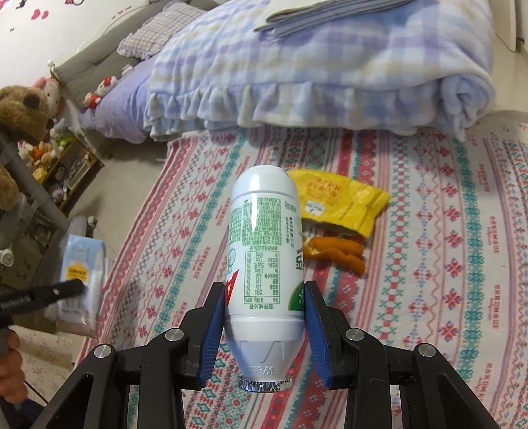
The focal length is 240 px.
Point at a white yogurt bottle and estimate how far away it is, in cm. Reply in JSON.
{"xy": [264, 251], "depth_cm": 11.0}
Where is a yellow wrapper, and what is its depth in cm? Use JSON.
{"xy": [340, 201], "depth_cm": 23.2}
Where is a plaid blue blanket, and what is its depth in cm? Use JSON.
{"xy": [330, 66], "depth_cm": 21.5}
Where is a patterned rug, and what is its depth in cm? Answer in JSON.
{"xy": [445, 231], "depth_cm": 18.9}
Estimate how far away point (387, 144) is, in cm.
26.7
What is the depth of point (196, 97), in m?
0.36
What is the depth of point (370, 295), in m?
0.19
